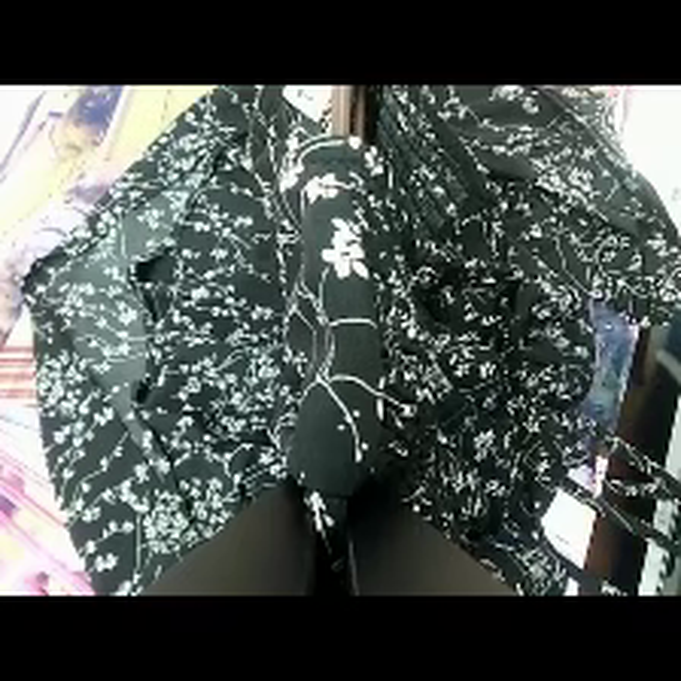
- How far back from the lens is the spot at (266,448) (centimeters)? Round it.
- 48 cm
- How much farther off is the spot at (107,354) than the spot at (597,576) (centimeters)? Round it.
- 11 cm
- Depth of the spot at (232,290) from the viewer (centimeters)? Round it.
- 52 cm
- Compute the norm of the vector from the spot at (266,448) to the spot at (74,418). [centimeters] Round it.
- 15 cm
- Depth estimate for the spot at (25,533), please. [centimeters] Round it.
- 51 cm
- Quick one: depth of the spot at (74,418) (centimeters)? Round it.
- 53 cm
